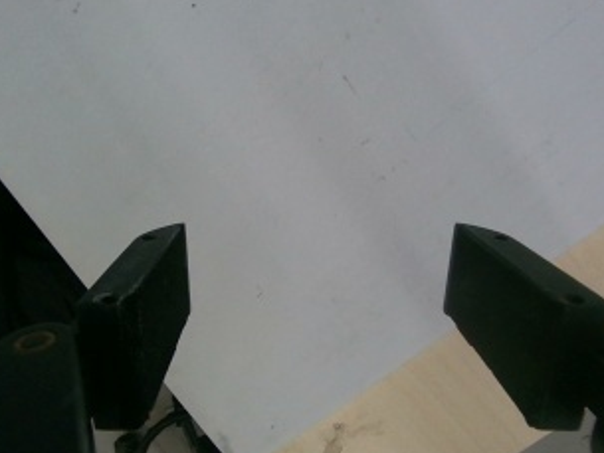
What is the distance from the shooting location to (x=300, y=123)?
0.970 ft

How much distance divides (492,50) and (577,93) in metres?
0.06

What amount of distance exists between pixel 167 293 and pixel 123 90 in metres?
0.25

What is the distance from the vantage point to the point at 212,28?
0.948ft

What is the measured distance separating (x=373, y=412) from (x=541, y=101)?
9.95 inches

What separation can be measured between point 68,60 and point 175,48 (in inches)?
3.02

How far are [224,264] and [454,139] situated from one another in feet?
0.59

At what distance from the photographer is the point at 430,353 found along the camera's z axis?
32.9 centimetres

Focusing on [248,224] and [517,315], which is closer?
[517,315]

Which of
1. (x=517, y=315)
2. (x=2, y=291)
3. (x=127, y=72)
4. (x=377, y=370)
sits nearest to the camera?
(x=517, y=315)

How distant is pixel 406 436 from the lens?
0.34m

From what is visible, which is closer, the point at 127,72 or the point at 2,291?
the point at 127,72

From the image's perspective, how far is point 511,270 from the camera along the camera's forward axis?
8.1 cm

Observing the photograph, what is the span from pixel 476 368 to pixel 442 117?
18.8cm

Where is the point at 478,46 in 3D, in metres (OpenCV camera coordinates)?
(0.116, -0.119, 0.290)

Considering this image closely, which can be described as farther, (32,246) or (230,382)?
(32,246)

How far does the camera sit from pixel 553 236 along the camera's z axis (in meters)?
0.30

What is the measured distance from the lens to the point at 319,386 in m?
0.31

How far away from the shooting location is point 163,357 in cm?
8.3

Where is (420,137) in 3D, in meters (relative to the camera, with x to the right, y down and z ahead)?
(0.080, -0.060, 0.296)

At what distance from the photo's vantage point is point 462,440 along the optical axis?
0.34 metres

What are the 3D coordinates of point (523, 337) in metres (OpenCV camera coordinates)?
(0.039, 0.020, 0.078)

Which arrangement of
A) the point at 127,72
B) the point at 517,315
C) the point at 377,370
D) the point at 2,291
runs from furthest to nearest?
the point at 2,291
the point at 377,370
the point at 127,72
the point at 517,315
